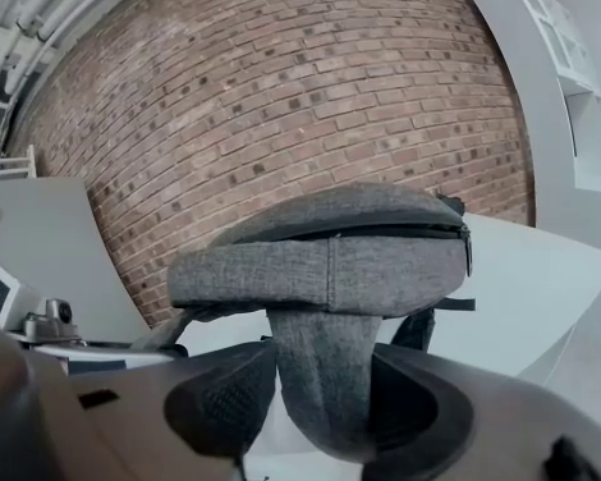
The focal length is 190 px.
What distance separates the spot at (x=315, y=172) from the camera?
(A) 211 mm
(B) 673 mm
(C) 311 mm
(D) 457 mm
B

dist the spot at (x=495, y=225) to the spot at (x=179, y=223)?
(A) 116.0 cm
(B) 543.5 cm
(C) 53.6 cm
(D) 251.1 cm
A

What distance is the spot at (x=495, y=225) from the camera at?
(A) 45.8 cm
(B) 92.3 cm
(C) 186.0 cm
A

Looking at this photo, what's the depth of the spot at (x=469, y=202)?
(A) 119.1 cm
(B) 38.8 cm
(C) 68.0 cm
C

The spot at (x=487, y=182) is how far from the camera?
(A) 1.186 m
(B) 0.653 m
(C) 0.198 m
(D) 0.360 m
B

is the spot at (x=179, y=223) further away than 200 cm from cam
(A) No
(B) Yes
A

